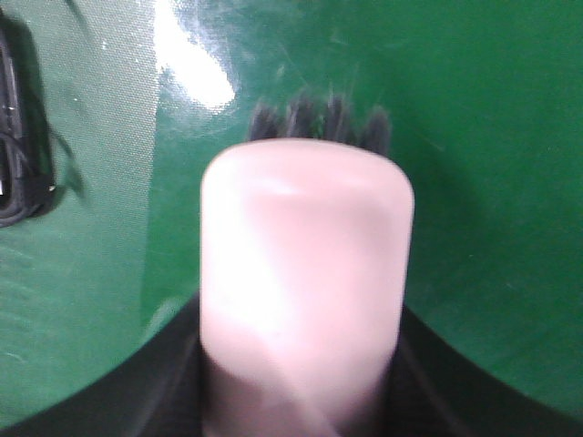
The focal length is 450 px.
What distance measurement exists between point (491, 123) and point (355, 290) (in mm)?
155

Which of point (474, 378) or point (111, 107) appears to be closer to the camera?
point (474, 378)

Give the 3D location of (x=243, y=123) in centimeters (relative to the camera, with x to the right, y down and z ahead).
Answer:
(-2.2, -3.9, 21.5)

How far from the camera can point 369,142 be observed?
0.696ft

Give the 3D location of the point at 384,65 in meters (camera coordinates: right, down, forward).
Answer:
(0.043, -0.062, 0.203)

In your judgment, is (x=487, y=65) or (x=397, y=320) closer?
(x=397, y=320)

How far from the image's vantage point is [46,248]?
242 millimetres

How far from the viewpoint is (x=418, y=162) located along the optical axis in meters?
0.213

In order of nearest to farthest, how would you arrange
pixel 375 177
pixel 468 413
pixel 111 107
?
pixel 468 413
pixel 375 177
pixel 111 107

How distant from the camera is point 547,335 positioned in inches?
9.10

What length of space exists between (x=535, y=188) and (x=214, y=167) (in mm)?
177

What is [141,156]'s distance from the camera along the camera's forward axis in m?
0.224

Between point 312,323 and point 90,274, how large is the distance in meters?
0.196

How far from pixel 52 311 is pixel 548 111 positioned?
271mm

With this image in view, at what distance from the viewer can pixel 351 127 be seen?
0.715ft

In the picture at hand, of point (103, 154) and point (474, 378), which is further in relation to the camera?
point (103, 154)

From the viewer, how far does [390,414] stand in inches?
4.04

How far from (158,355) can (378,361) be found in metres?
0.043

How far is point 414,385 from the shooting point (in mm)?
88

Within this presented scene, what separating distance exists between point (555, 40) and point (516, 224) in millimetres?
83

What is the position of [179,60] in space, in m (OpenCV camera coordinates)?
(-0.051, -0.067, 0.210)

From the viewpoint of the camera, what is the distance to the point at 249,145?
0.092m

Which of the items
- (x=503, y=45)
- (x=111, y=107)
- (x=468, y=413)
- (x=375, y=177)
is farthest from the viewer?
(x=111, y=107)
